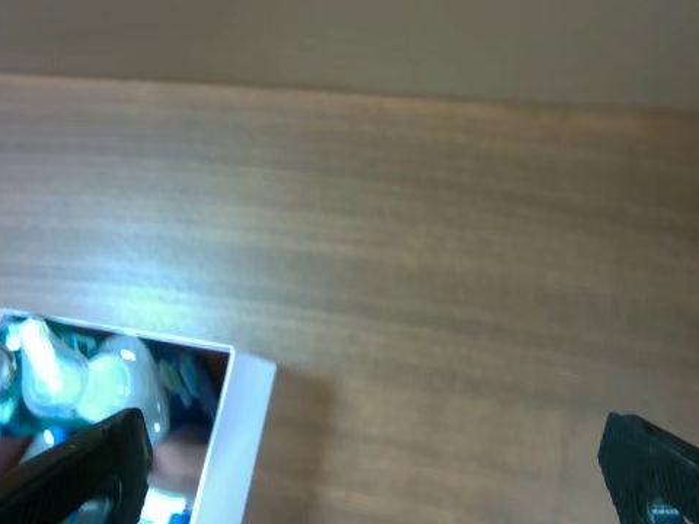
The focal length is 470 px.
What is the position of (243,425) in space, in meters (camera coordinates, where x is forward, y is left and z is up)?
(0.359, 0.078, -0.122)

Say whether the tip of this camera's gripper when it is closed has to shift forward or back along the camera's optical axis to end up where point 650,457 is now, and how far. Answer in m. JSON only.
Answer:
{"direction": "back", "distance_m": 0.019}

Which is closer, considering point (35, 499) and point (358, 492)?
point (35, 499)

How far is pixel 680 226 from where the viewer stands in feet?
1.302

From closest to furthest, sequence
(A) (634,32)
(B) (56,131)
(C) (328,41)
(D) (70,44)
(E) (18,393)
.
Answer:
(E) (18,393), (A) (634,32), (C) (328,41), (D) (70,44), (B) (56,131)

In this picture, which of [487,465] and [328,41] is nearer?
[487,465]

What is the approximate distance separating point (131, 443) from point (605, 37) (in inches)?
16.91

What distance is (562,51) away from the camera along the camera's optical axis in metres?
0.389

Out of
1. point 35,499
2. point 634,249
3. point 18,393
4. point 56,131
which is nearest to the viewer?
point 35,499

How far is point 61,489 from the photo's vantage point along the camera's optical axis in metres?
0.072

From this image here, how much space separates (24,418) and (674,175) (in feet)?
1.781

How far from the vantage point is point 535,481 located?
35.4 centimetres

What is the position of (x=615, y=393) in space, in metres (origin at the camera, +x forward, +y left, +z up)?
(0.363, -0.214, -0.106)

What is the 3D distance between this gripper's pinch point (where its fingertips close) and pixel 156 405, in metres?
0.263

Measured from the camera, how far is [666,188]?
410 mm

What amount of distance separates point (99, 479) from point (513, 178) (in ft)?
1.391

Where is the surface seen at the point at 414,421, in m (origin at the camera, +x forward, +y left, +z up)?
(0.383, -0.054, -0.130)

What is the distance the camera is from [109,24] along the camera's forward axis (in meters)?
0.470

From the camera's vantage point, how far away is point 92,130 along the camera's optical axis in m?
0.538

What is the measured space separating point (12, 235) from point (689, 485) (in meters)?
0.596

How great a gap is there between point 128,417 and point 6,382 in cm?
26.7

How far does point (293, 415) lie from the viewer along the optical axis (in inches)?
15.82

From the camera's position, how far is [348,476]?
37.8 centimetres

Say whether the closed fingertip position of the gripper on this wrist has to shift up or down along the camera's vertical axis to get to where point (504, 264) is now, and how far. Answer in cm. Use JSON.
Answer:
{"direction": "up", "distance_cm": 3.3}

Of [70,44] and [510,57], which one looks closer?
[510,57]

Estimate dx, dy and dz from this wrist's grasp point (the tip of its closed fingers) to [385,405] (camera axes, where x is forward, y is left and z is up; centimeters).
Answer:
(29.7, -2.3, -8.4)

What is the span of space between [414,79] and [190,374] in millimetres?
337
